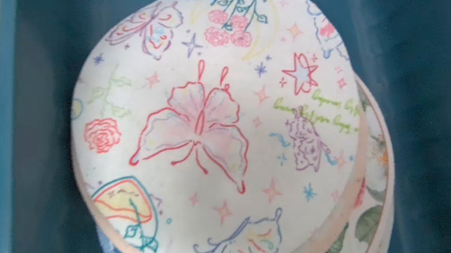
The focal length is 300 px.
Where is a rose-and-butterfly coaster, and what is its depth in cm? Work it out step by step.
Position in the image: (221, 136)
Opposite edges: (78, 184), (359, 97)
Size in the image = sqrt((359 - 78)^2 + (184 - 97)^2) = 294 px
Actual size ≈ 17.0 cm
Depth = focal length * actual size / size in the image = 300 * 17.0 / 294 = 17.3 cm
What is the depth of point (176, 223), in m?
0.157
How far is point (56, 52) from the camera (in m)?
0.167
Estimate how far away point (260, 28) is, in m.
0.195
